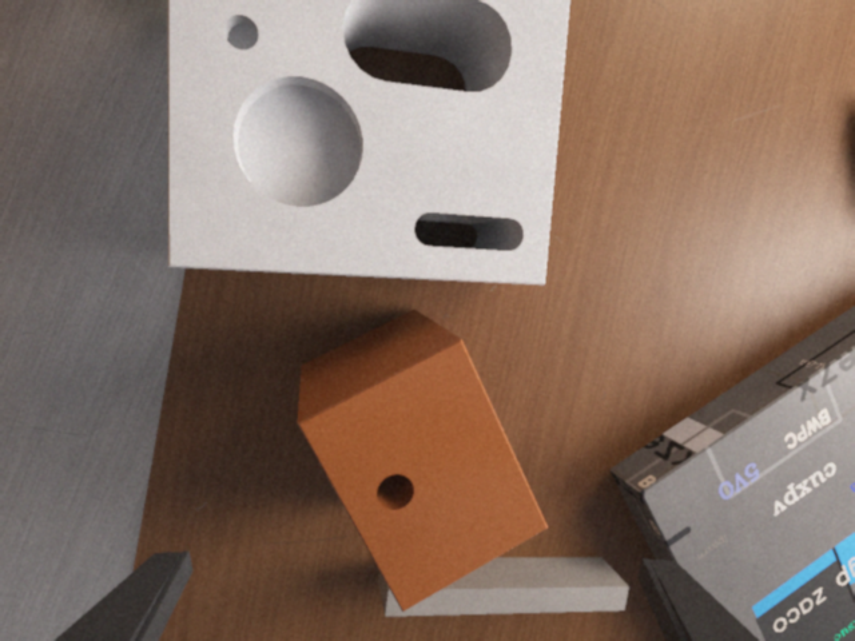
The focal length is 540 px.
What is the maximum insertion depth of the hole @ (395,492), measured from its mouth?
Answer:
about 0.5 inches
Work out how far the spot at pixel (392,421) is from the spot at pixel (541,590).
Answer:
about 4.7 inches
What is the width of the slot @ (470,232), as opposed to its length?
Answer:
about 0.4 inches
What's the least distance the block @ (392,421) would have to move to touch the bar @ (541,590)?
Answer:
about 1.0 inches
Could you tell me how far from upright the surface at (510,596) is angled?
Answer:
about 90 deg
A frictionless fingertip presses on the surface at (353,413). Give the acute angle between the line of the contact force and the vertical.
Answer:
about 0 deg
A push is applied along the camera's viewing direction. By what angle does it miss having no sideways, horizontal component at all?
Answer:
about 15 deg
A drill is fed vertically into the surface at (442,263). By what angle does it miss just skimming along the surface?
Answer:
about 90 deg
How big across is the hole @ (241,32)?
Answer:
about 0.3 inches
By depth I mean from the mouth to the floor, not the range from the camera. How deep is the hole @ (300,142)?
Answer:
about 0.3 inches
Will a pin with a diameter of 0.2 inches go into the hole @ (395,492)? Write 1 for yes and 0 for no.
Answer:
1
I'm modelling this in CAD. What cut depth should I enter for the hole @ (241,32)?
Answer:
about 0.2 inches
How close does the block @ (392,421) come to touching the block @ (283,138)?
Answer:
about 0.6 inches
